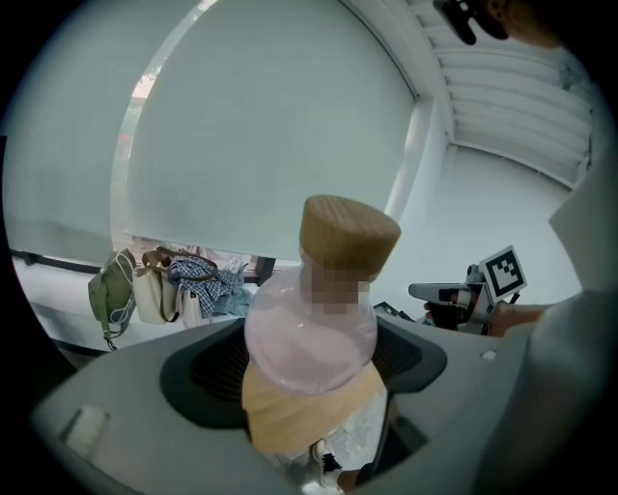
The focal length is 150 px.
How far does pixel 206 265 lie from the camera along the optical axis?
49.5 cm

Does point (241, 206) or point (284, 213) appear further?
point (284, 213)

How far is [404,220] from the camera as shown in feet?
3.965

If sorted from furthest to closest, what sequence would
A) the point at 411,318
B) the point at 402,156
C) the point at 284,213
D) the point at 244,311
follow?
1. the point at 411,318
2. the point at 402,156
3. the point at 284,213
4. the point at 244,311

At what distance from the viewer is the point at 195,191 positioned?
0.523 m

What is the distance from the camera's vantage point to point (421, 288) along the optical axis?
0.213 metres

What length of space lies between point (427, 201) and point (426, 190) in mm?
139

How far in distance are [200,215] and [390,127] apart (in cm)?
145.9

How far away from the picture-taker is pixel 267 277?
94.1 cm

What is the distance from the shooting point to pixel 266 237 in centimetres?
79.7

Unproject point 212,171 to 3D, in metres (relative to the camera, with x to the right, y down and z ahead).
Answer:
(-0.419, -0.327, 0.525)

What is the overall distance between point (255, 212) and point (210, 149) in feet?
1.170

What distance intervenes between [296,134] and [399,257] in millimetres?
1581

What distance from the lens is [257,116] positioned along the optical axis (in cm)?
50.1

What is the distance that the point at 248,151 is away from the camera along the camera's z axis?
0.562 metres

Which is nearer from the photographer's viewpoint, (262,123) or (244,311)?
(262,123)

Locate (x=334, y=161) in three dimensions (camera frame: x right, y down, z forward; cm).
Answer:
(15.1, -51.0, 79.9)
